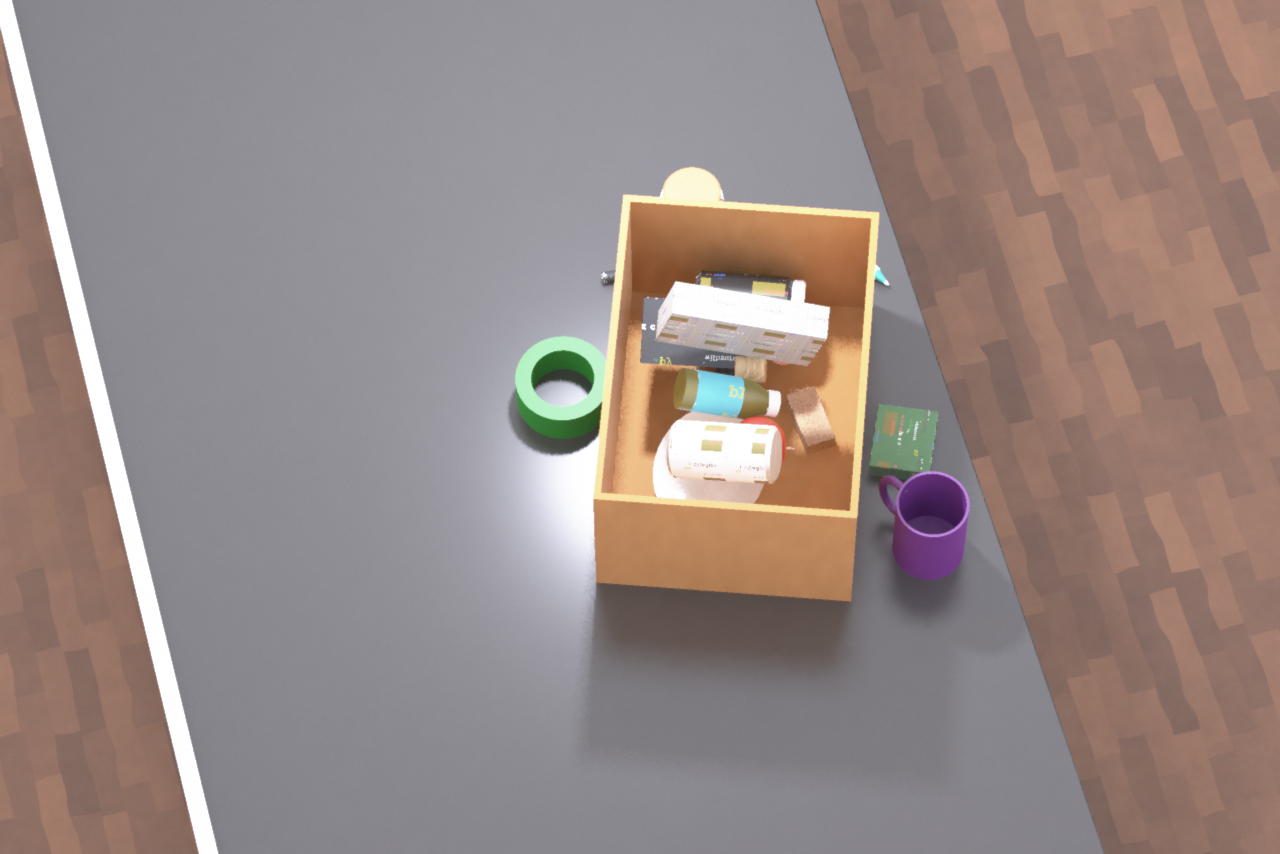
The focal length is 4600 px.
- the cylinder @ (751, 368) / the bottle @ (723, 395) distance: 0.07m
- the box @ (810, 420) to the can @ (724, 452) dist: 0.26m
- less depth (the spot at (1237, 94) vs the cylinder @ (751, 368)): The cylinder @ (751, 368)
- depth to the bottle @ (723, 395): 5.31m
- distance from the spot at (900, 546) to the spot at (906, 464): 0.12m
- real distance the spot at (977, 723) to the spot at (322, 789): 0.76m
